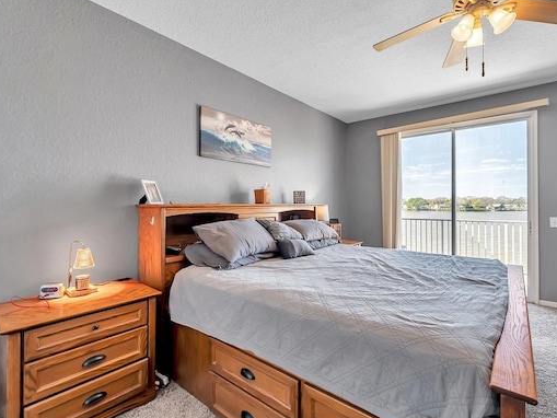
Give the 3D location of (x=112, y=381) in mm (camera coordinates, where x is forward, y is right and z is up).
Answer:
(1701, -929, -970)

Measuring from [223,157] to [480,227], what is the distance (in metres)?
3.58

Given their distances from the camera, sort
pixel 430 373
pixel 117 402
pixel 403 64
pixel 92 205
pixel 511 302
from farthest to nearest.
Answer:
1. pixel 403 64
2. pixel 92 205
3. pixel 117 402
4. pixel 511 302
5. pixel 430 373

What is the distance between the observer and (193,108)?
2666 mm

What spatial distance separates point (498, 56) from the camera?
2532 mm

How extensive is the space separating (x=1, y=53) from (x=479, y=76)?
405 centimetres

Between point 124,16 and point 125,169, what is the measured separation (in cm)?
115

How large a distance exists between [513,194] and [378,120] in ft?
7.17

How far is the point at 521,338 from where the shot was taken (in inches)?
39.3

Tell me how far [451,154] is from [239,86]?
3.05 m

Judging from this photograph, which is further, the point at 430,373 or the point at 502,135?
the point at 502,135

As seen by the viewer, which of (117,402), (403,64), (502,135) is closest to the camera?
(117,402)

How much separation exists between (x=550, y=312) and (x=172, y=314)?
3.89 m

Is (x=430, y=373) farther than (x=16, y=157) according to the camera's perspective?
No

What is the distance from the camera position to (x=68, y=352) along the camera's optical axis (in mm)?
1553

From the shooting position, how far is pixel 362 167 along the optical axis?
186 inches

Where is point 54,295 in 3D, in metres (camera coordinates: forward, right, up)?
(1.77, -1.29, -0.50)

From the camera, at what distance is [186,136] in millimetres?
2631

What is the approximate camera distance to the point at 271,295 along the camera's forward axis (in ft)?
4.74

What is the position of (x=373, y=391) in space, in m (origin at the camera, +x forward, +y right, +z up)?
(1.01, 0.35, -0.66)

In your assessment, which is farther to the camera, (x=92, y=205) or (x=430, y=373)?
(x=92, y=205)

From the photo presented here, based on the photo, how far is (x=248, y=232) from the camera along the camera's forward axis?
89.8 inches

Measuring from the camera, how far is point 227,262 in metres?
2.00
